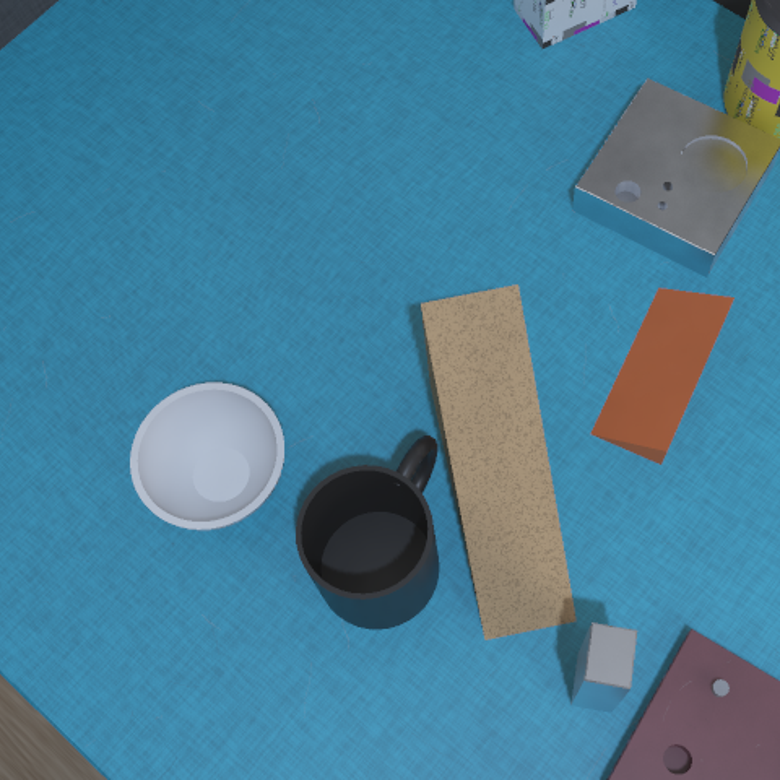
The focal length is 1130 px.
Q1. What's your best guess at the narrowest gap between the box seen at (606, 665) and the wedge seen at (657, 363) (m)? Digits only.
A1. 0.12

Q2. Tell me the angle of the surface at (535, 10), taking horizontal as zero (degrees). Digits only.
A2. 90

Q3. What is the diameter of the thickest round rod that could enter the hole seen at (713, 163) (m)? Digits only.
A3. 0.04

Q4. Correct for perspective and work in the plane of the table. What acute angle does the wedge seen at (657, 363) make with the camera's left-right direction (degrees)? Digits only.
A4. 63

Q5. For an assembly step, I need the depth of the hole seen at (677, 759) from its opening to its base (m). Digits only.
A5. 0.01

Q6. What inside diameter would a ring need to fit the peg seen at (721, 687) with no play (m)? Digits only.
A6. 0.01

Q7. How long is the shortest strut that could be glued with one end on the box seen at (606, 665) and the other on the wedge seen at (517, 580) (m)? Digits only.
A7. 0.02

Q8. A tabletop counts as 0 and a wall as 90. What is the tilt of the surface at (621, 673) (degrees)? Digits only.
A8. 1

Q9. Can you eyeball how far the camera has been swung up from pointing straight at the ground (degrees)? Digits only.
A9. 23

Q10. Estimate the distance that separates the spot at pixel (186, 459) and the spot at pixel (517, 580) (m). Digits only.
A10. 0.22

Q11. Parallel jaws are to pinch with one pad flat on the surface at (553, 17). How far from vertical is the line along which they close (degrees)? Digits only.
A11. 90

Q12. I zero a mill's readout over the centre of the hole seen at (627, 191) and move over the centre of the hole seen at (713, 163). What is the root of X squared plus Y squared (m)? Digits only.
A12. 0.06

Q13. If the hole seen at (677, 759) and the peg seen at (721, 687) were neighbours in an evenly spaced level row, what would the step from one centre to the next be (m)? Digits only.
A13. 0.05

